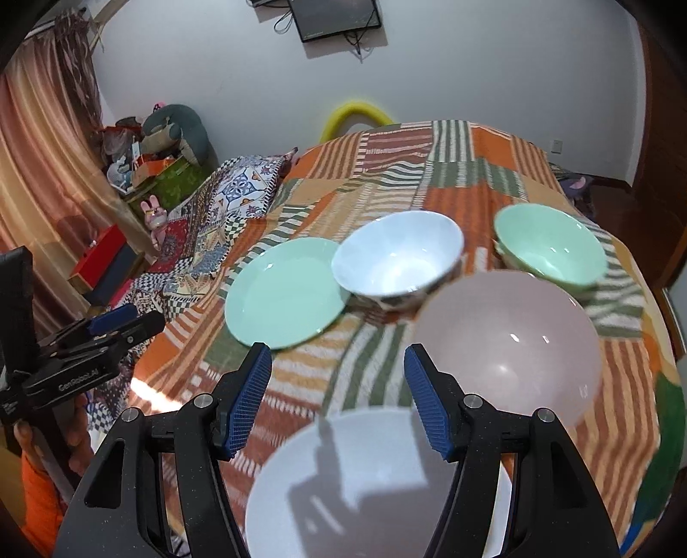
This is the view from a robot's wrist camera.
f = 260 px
Prompt: Given the point at (180,374) and the point at (148,477), return the one farther from the camera.
Options: the point at (180,374) | the point at (148,477)
Response: the point at (180,374)

Prompt: What's the depth to the point at (309,244)?
Options: 69 in | 16 in | 147 in | 33 in
Response: 16 in

Prompt: Could you tell me how far apart the point at (148,477) and the point at (375,94) really are?
Options: 60 in | 127 in | 88 in
Response: 60 in

Prompt: So how far is the point at (180,216) from the point at (273,480)?
Options: 21 in | 36 in
Response: 36 in

Prompt: ok so the point at (513,330) and the point at (180,216), which one is further away from the camera in this shot
Options: the point at (180,216) | the point at (513,330)
Response: the point at (180,216)

Prompt: distance from camera to the point at (273,480)?
Options: 6 in | 12 in
Response: 6 in

Prompt: Estimate the camera's range to the point at (375,94).
Options: 86 in | 44 in
Response: 44 in

